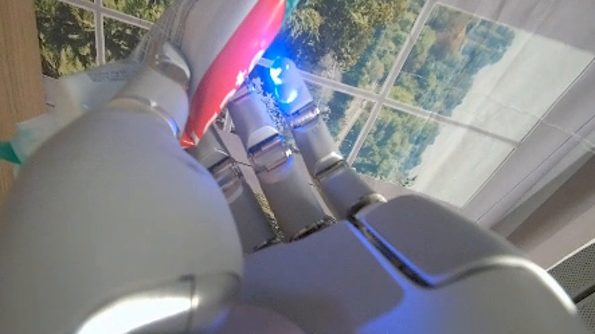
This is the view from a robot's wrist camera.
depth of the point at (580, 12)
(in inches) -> 14.4 inches
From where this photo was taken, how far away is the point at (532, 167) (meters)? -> 0.479 meters
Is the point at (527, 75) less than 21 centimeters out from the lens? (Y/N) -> N
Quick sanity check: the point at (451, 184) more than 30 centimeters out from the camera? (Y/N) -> Y
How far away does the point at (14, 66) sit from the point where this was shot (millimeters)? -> 355 millimeters
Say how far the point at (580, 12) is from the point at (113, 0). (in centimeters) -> 53.7 centimeters
